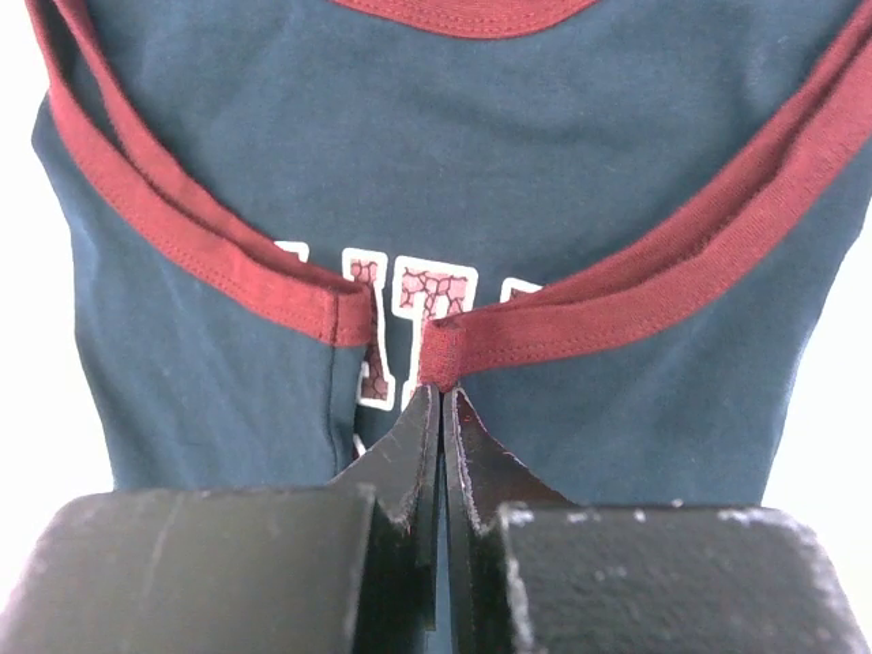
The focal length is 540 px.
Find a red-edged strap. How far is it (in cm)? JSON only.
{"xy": [143, 184], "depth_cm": 18.5}
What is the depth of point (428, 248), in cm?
18.3
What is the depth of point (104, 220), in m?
0.193
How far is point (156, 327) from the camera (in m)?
0.204
